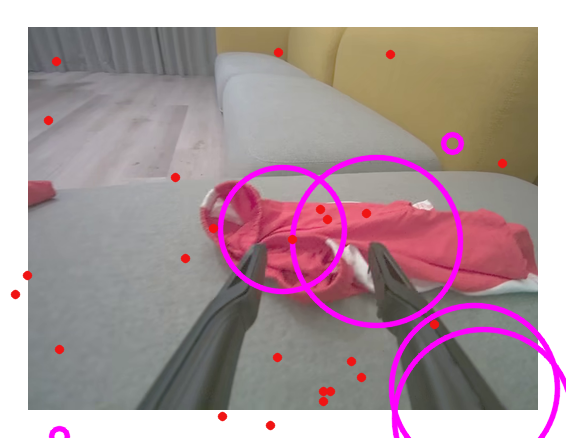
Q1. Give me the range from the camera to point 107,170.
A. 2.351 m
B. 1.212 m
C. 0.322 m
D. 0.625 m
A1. B

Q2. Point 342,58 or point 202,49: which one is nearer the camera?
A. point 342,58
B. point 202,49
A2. A

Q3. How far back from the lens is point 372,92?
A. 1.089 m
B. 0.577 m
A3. A

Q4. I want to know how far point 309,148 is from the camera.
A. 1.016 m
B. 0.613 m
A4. B

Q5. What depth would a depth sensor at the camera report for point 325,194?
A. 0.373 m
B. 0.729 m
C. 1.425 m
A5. A

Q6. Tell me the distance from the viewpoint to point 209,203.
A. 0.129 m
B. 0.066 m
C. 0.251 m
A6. C

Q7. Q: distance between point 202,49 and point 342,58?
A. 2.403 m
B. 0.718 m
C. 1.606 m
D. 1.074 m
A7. A

